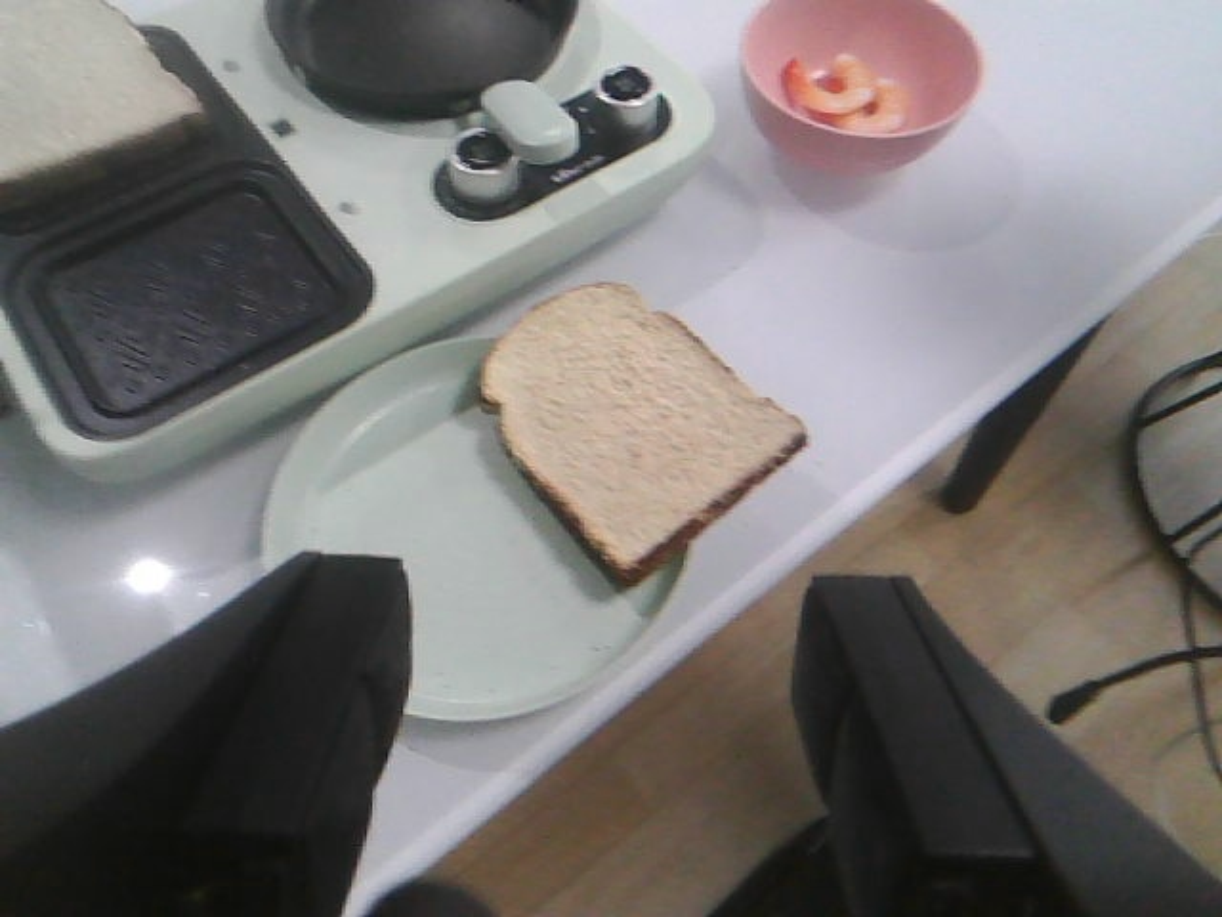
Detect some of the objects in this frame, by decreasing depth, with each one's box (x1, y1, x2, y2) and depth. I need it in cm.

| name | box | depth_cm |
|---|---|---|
| toy shrimp | [783, 53, 876, 117] | 55.8 |
| pink bowl | [741, 0, 983, 176] | 55.5 |
| toy shrimp | [827, 78, 909, 134] | 55.5 |
| black frying pan | [265, 0, 579, 118] | 50.0 |
| toy stove | [0, 0, 712, 480] | 42.7 |
| bread slice | [481, 285, 806, 585] | 42.0 |
| bread slice | [0, 0, 204, 212] | 41.1 |
| light green plate | [263, 338, 684, 720] | 39.8 |

